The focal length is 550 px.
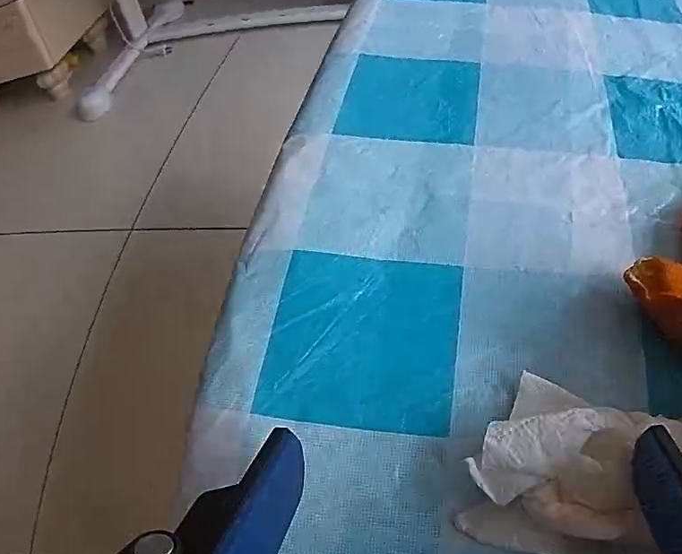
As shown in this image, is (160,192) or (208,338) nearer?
(208,338)

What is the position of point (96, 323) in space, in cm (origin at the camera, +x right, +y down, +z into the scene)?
(-36.5, 6.3, 75.8)

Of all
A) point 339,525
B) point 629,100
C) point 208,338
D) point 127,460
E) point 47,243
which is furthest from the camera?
point 47,243

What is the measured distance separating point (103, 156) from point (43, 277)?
0.272 metres

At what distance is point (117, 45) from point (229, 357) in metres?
1.354

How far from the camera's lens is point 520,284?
160mm

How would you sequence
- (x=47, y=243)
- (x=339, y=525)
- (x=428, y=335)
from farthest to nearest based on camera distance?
(x=47, y=243)
(x=428, y=335)
(x=339, y=525)

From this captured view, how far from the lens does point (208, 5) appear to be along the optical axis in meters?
1.231

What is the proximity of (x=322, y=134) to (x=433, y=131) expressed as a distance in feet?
0.141

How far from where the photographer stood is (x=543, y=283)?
0.159 metres

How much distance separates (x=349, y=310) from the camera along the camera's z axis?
165mm

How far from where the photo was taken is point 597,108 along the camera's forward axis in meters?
0.200

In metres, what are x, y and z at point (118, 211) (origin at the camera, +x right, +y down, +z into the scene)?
(-0.382, -0.110, 0.882)

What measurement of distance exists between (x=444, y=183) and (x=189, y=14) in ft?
4.181

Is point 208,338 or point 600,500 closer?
point 600,500

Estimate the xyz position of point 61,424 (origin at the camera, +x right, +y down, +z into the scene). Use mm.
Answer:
(-396, 193, 675)

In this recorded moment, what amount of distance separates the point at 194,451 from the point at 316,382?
41 millimetres

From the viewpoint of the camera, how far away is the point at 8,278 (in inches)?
33.73

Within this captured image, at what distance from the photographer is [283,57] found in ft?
3.459

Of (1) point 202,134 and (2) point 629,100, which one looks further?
(1) point 202,134

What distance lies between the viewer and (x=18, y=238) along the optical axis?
2.979 ft

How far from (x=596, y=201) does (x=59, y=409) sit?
2.424 feet

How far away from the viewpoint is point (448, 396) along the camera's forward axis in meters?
0.144
